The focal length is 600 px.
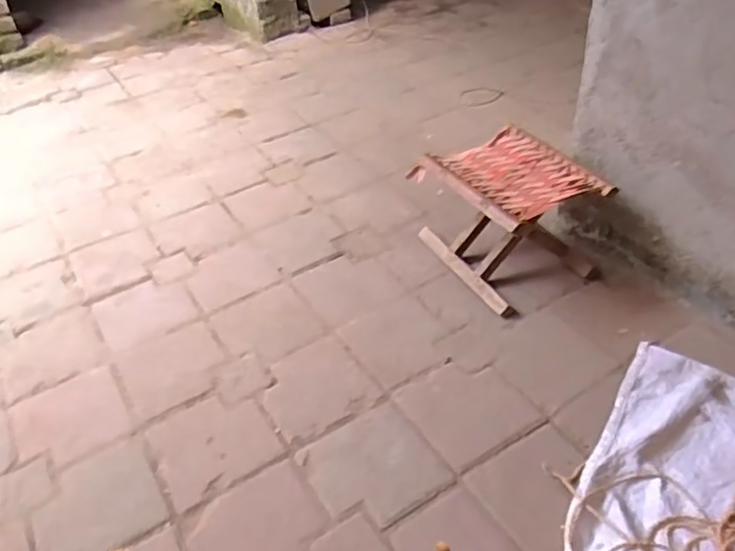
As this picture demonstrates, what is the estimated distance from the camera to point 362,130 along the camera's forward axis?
195.3 cm

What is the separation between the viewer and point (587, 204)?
4.471ft

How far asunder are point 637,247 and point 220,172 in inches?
45.13

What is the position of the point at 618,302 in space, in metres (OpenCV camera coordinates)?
(0.557, 0.061, 1.335)

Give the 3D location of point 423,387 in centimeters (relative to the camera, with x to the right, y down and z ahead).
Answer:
(10.5, 21.0, 112.7)

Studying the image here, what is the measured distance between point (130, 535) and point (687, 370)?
3.344 ft

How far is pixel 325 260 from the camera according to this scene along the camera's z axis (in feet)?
4.722

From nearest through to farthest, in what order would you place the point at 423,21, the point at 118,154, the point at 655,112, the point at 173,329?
1. the point at 655,112
2. the point at 173,329
3. the point at 118,154
4. the point at 423,21

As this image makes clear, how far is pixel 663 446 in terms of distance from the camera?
3.305 ft

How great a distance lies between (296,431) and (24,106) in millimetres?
1965

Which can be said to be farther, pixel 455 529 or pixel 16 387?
pixel 16 387

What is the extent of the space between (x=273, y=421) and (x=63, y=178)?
122.3 centimetres

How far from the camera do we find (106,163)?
6.242 ft

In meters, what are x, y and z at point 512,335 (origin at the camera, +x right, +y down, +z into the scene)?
(0.294, 0.121, 1.219)

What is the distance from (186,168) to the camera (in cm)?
182.0

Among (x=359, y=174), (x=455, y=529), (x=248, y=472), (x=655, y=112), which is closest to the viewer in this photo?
(x=455, y=529)

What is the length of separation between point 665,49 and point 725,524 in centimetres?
79.8

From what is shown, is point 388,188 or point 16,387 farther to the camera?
point 388,188

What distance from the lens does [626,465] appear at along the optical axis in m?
0.977

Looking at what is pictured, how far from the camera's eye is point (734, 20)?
953 mm

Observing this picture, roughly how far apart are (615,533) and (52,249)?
56.35 inches

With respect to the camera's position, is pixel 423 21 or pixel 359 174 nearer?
pixel 359 174

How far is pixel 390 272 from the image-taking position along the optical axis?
4.560ft
